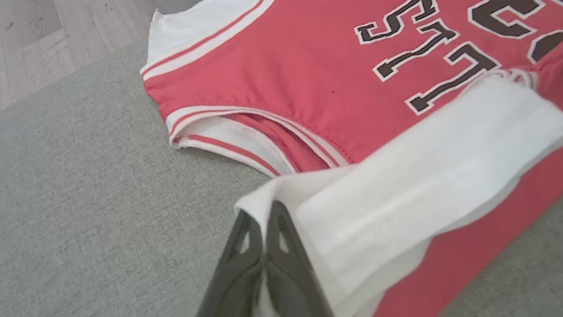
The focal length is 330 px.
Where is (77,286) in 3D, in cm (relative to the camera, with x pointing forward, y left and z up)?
(17.1, 11.5, -7.2)

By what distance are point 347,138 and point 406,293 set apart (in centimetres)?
8.4

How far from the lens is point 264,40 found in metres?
0.244

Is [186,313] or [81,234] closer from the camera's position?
[186,313]

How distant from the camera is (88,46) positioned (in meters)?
0.847

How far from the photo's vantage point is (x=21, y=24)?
0.932 meters

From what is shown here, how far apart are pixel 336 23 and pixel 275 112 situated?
8.8cm

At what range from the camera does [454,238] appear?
0.519 ft

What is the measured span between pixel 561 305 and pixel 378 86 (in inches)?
5.68

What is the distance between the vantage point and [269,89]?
21.6cm

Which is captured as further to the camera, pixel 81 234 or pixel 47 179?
pixel 47 179

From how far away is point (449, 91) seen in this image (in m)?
0.197

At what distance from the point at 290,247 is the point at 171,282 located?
0.109 metres

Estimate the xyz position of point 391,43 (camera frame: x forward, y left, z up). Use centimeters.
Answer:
(22.5, -7.2, 7.5)

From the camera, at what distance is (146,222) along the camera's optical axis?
0.605ft

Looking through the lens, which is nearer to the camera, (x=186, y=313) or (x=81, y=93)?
(x=186, y=313)

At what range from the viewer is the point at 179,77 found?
0.236 metres

